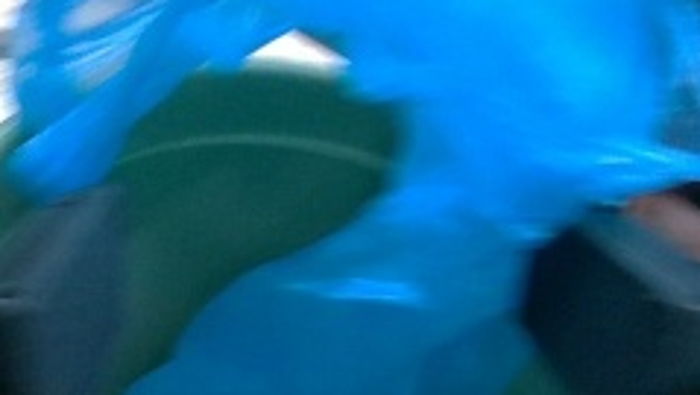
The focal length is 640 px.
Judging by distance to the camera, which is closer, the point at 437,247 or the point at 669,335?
the point at 669,335

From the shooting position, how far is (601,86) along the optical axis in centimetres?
8.7

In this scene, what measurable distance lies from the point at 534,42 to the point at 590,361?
0.136 feet

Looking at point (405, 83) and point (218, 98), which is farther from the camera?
point (218, 98)

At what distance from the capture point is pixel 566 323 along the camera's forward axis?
0.09 m

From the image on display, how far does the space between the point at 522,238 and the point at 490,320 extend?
0.02 metres

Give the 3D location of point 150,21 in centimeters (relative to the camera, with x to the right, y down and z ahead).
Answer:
(-2.9, -2.6, 9.0)

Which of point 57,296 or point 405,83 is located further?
point 405,83

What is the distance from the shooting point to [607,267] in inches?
3.16

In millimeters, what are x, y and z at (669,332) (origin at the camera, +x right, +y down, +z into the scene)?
(33, 14, 71)

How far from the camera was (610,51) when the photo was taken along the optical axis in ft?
0.29

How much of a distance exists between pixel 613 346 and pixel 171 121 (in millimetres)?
155

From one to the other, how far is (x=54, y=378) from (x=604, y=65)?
0.253 ft

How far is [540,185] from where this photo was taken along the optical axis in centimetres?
8.8

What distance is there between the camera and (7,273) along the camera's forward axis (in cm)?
6.4

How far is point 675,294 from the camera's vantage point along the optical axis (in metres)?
0.07

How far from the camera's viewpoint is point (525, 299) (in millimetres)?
99

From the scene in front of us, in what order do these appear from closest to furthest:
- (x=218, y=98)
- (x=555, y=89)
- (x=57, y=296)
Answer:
(x=57, y=296) → (x=555, y=89) → (x=218, y=98)

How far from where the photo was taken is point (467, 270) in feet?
0.34

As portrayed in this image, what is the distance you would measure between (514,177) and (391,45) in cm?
2.5

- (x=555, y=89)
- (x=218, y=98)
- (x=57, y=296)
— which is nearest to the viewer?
(x=57, y=296)

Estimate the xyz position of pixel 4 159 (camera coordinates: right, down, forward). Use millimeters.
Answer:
(-92, -10, 158)
